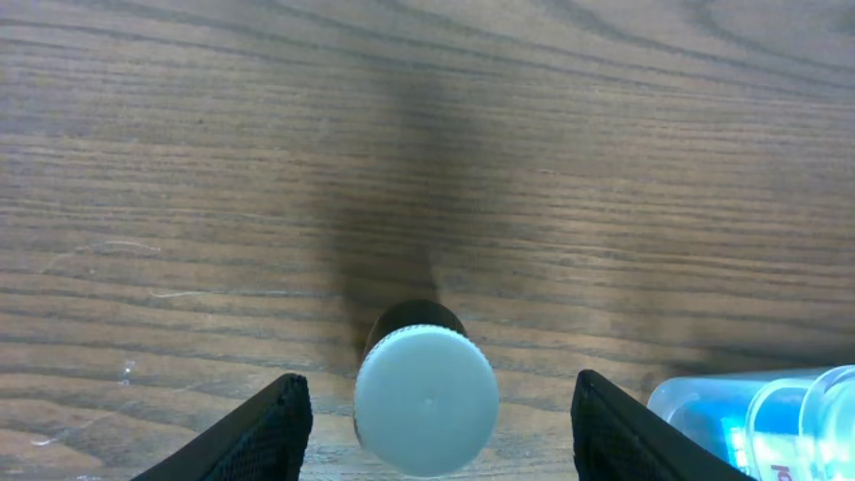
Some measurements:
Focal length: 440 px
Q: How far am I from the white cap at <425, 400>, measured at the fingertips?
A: Around 10 mm.
